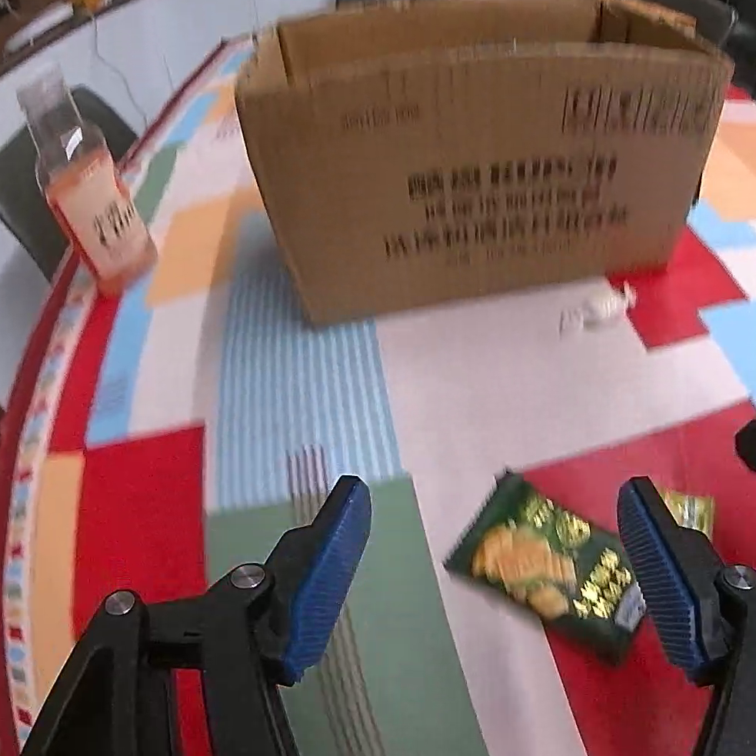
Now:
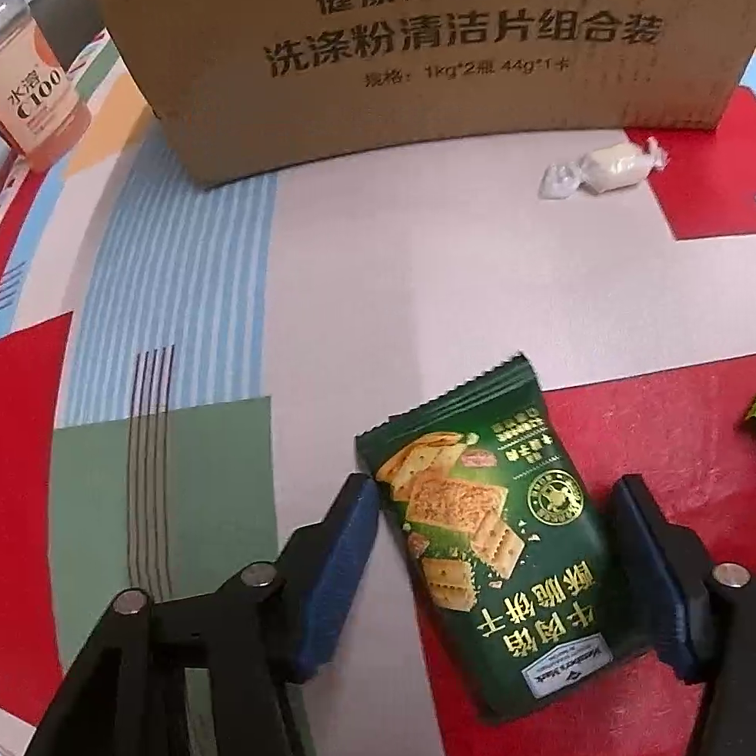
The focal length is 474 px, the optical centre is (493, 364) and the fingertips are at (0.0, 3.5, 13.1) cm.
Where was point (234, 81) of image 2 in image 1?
[360, 256]
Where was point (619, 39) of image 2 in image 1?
[604, 225]
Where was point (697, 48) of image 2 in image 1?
[652, 221]
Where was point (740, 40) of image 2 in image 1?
[679, 211]
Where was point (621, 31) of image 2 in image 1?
[605, 220]
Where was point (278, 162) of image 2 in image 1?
[375, 312]
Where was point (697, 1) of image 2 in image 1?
[652, 194]
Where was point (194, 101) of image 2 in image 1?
[327, 266]
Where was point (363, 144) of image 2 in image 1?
[437, 300]
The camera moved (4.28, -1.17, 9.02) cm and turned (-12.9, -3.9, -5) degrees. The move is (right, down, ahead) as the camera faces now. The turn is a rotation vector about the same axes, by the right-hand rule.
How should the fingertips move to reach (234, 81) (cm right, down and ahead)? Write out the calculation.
Match in image 1: (360, 256)
Lens distortion: too large to triangulate
Estimated depth: about 12.2 cm
Right of the camera: about -8.8 cm
Down from the camera: about -9.6 cm
From the fingertips = (right, down, depth) - fingertips = (-8.8, -9.6, 12.2) - (0.0, 3.5, 13.1) = (-8.8, -13.1, -0.9) cm
Would closing now pinch that exact spot? no
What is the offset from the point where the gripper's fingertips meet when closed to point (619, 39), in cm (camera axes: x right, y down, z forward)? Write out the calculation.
Match in image 1: (604, 225)
Lens distortion: too large to triangulate
Estimated depth: about 13.2 cm
Right of the camera: about 4.4 cm
Down from the camera: about -11.3 cm
From the fingertips = (right, down, depth) - fingertips = (4.4, -11.3, 13.2) - (0.0, 3.5, 13.1) = (4.4, -14.8, 0.1) cm
Would closing now pinch that exact spot? no
